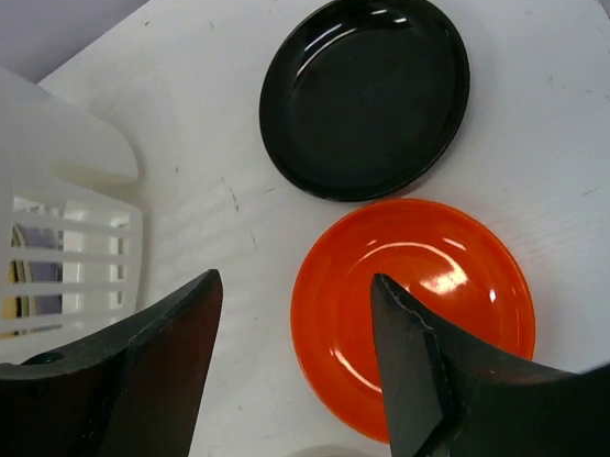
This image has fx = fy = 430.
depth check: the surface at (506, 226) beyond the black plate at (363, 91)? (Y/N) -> N.
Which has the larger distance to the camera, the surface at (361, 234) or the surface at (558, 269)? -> The surface at (361, 234).
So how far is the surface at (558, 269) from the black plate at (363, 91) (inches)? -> 6.7 inches.
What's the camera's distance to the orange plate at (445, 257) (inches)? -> 10.5 inches.
